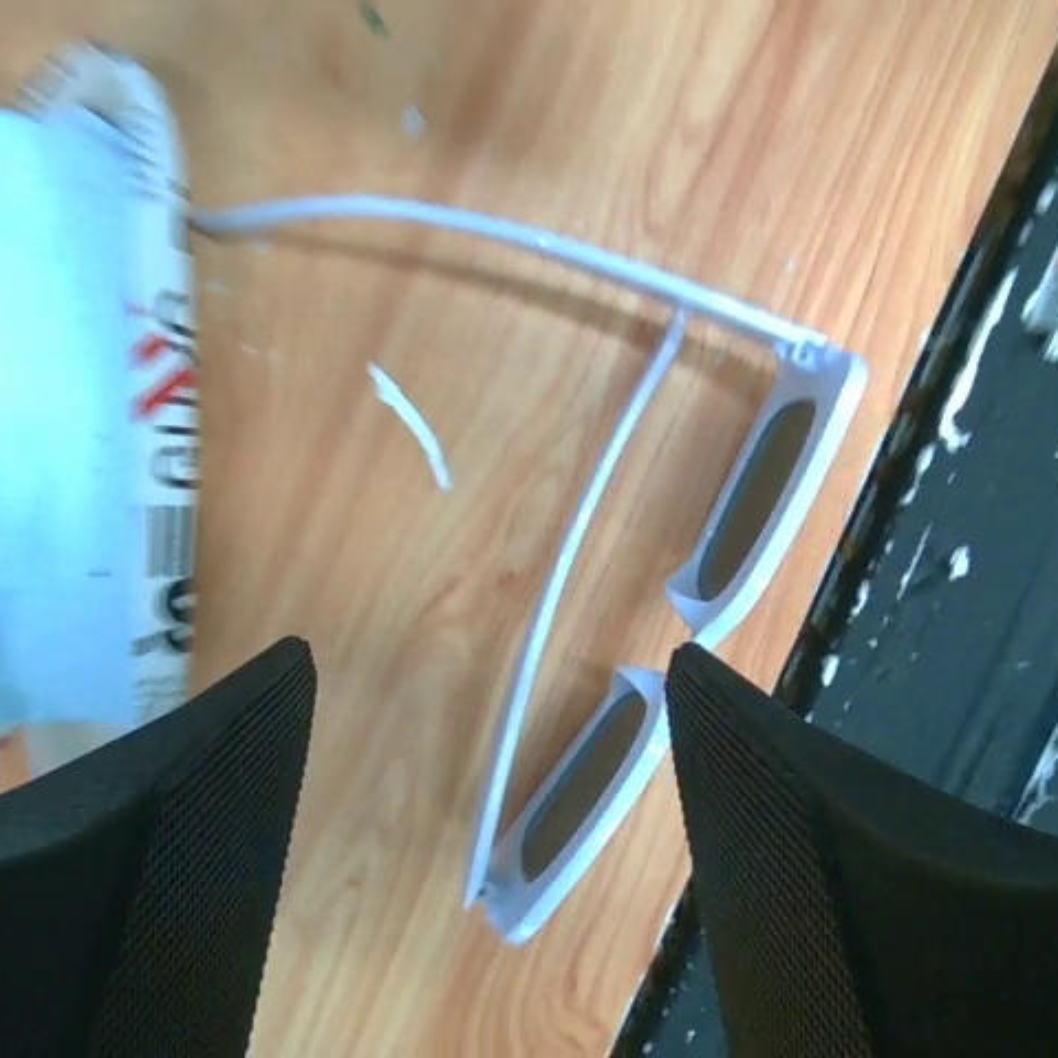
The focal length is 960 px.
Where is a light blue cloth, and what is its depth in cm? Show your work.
Pixel: (34, 188)
Endpoints: (31, 120), (41, 720)
Span in pixels = sqrt((41 - 31)^2 + (720 - 120)^2) = 600 px
Actual span ≈ 13.4 cm
Depth = focal length * actual span / span in pixels = 960 * 13.4 / 600 = 21.4 cm
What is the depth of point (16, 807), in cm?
8.2
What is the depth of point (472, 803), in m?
0.24
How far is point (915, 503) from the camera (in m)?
0.24
